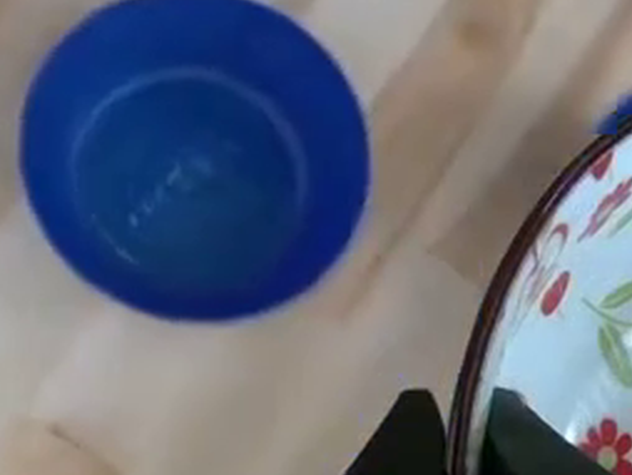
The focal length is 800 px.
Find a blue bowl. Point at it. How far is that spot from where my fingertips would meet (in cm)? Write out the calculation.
Where the fingertips would meet: at (472, 441), depth: about 10.9 cm
Blue bowl: at (195, 145), depth: about 32.2 cm
Ahead = object depth - fingertip depth = 32.2 - 10.9 = 21.3 cm
Right of the fingertips: about -9.0 cm
Down from the fingertips: about -8.2 cm
Distance = sqrt(ahead^2 + right^2 + down^2) = sqrt(21.3^2 + (-9.0)^2 + (-8.2)^2) = 24.5 cm
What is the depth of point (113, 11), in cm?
27.3
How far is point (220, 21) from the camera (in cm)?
29.6
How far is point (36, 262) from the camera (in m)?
0.30
